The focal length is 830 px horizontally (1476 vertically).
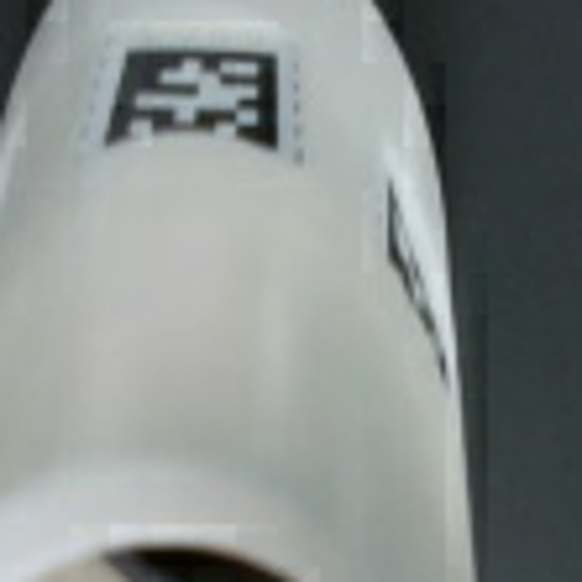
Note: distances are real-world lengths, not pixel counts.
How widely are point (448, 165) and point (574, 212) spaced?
27mm

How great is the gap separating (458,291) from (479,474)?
0.03m

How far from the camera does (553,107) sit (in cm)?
16.4

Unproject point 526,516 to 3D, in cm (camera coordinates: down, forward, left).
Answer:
(2.9, 18.1, -5.3)

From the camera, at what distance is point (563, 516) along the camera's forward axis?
0.18 meters

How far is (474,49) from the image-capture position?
0.16 metres

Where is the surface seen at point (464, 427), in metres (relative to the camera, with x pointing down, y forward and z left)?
(0.017, 0.178, -0.038)

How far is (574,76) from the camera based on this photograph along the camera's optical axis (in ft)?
0.53

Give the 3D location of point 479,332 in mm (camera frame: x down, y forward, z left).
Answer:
(5, 174, -40)

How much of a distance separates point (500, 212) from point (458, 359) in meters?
0.02

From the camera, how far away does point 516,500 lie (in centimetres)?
18.0

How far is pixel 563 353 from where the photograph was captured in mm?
173

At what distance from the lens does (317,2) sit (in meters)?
0.12

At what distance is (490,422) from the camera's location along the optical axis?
17.7cm

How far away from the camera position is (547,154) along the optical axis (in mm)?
165

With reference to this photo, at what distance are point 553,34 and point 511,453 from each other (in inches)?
2.05
